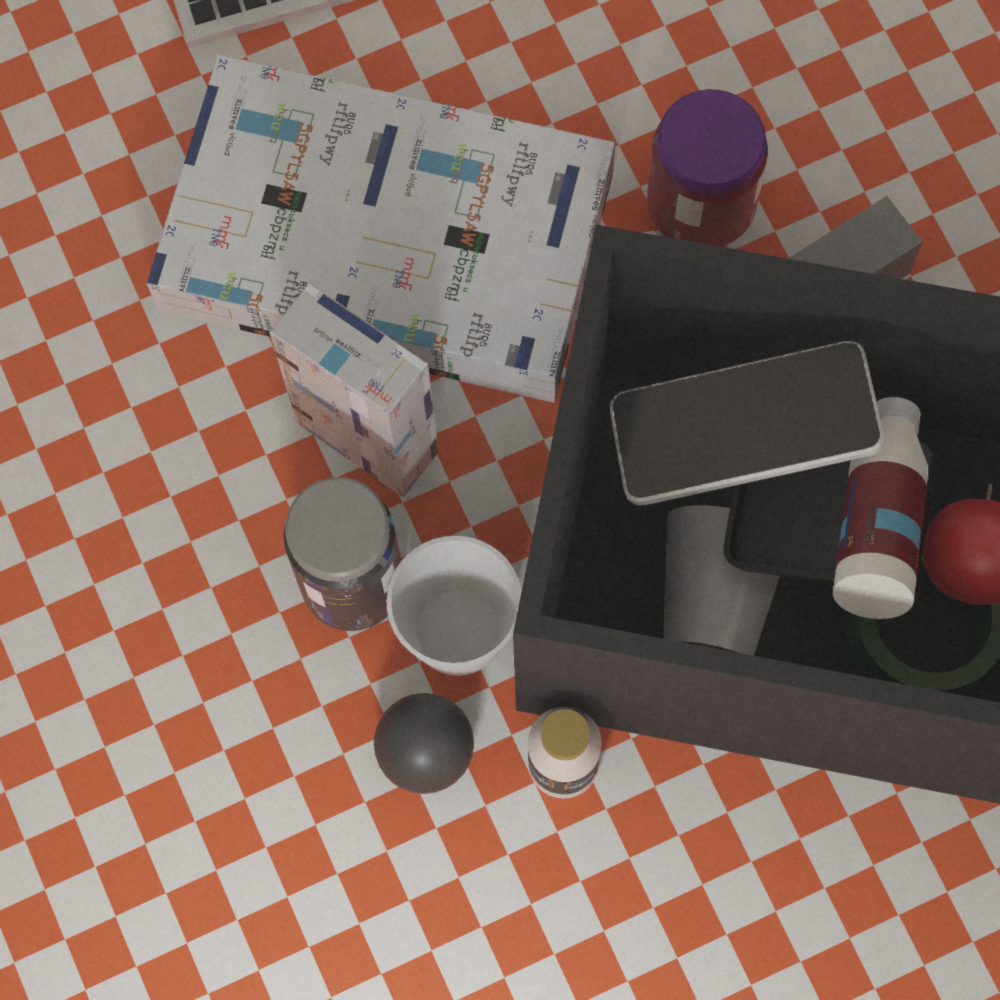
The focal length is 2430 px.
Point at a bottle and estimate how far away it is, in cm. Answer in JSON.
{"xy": [564, 752], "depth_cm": 150.1}
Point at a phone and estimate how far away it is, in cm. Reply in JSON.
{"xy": [746, 423], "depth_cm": 148.0}
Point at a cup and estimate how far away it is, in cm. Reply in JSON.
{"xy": [454, 603], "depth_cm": 163.1}
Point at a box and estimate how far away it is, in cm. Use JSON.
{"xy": [357, 389], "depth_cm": 149.0}
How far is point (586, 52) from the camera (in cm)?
175.2
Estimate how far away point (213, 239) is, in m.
1.655
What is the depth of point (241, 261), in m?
1.650
